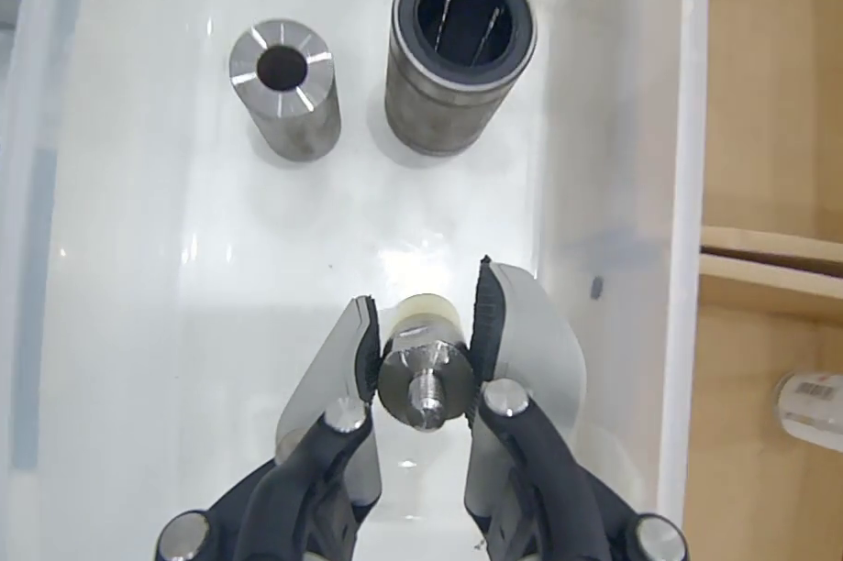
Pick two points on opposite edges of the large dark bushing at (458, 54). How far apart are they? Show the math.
True size ~ 4.9 cm
Opposite edges: (389, 49), (528, 60)
Size in pixels = sqrt((528 - 389)**2 + (60 - 49)**2) = 139 px
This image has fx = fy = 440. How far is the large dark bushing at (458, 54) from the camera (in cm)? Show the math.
Depth = focal length * true size / size in pixels = 440 * 4.9 / 139 = 15.5 cm
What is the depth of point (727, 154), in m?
0.241
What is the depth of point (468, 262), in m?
0.222
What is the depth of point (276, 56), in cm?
16.3
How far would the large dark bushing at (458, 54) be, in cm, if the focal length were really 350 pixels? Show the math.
Depth = focal length * true size / size in pixels = 350 * 4.9 / 139 = 12.3 cm
